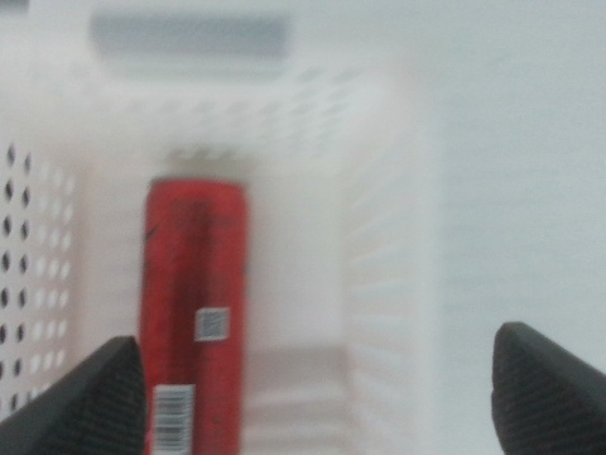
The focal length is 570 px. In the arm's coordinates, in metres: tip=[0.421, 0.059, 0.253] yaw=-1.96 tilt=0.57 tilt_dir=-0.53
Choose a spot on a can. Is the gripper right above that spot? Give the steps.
Can: pixel (195, 316)
Going straight down, the gripper lands at: (283, 356)
Gap right in the picture ≈ -0.042 m
Gap up in the picture ≈ 0.021 m
Picture right, in the arm's axes = (cos(yaw), sin(yaw)) = (cos(-1.96), sin(-1.96)) = (-0.379, -0.925)
Picture up, in the arm's axes = (-sin(yaw), cos(yaw)) = (0.925, -0.379)
Move = gap right · picture right + gap up · picture up = -0.042 · (-0.379, -0.925) + 0.021 · (0.925, -0.379) = (0.035, 0.031) m
New position = tip + move = (0.421, 0.059) + (0.035, 0.031) = (0.456, 0.090) m
Distance to move = √(0.035² + 0.031²) = 0.047 m
Lined up (within 0.02 m)? 0.047 ≥ 0.02, so no
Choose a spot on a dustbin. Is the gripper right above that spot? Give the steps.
Dustbin: pixel (1, 252)
Going straight down, the gripper lands at: (283, 356)
Gap right in the picture ≈ -0.122 m
Gap up in the picture ≈ 0.049 m
Picture right, in the arm's axes = (cos(yaw), sin(yaw)) = (cos(-1.96), sin(-1.96)) = (-0.379, -0.925)
Picture up, in the arm's axes = (-sin(yaw), cos(yaw)) = (0.925, -0.379)
Move = gap right · picture right + gap up · picture up = -0.122 · (-0.379, -0.925) + 0.049 · (0.925, -0.379) = (0.092, 0.094) m
New position = tip + move = (0.421, 0.059) + (0.092, 0.094) = (0.513, 0.153) m
Distance to move = √(0.092² + 0.094²) = 0.132 m
Lined up (within 0.02 m)? 0.132 ≥ 0.02, so no
